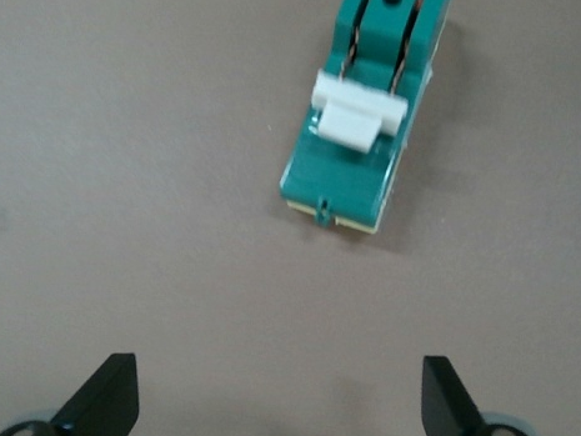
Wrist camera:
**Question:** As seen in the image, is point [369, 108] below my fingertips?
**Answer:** no

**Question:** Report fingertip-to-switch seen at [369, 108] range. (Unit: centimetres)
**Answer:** 10.9 cm

